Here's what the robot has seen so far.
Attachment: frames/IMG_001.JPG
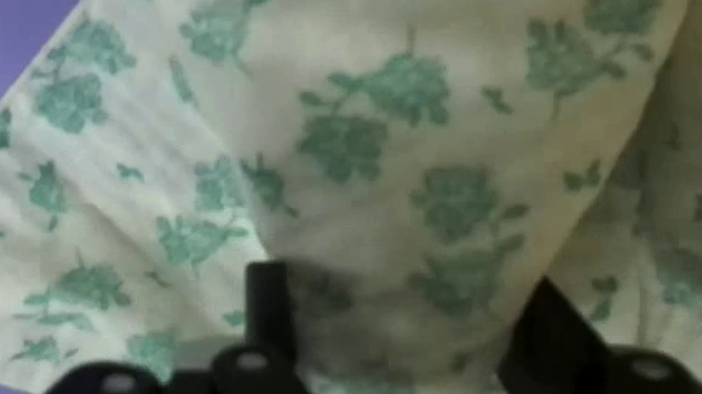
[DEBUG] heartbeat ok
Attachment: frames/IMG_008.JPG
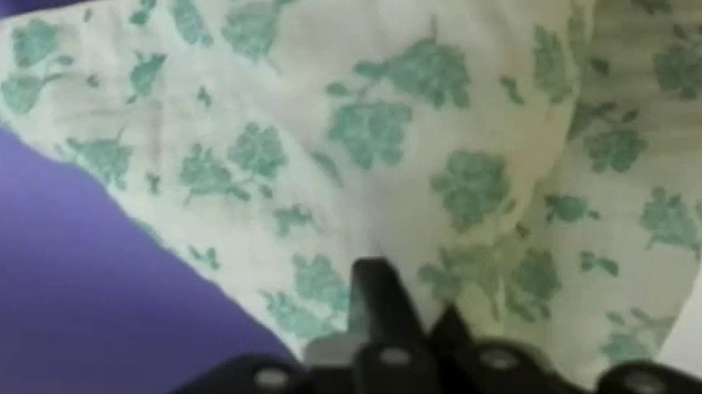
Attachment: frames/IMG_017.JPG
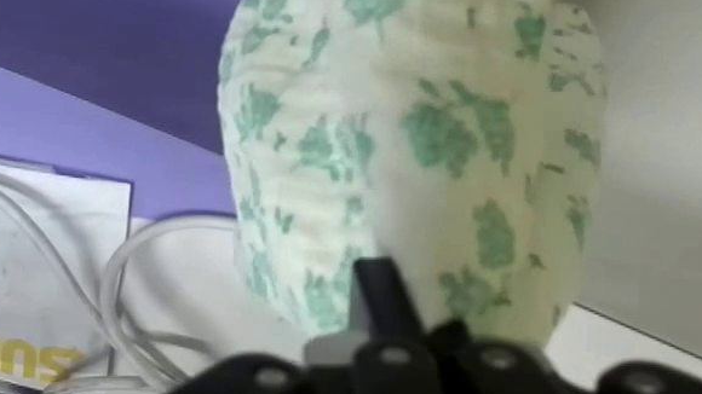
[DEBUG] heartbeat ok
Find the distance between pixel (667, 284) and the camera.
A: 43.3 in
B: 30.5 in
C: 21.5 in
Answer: C: 21.5 in
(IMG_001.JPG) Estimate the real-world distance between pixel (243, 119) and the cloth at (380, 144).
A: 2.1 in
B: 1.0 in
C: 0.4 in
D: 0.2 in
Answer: B: 1.0 in
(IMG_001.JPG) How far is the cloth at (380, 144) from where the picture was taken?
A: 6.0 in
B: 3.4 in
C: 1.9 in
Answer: A: 6.0 in
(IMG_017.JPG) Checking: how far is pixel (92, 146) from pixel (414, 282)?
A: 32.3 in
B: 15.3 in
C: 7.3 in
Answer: B: 15.3 in
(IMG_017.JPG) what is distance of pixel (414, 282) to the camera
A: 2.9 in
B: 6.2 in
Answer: B: 6.2 in
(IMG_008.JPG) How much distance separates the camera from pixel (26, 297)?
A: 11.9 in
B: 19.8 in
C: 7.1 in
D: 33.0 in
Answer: A: 11.9 in
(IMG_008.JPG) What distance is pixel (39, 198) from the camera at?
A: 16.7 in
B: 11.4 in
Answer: B: 11.4 in
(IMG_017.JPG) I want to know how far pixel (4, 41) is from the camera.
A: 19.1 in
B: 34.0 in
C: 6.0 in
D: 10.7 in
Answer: A: 19.1 in
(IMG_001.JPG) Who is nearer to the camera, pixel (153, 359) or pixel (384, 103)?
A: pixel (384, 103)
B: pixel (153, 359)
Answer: A: pixel (384, 103)
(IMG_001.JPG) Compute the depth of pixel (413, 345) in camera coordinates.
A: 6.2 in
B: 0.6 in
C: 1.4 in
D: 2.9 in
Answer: A: 6.2 in
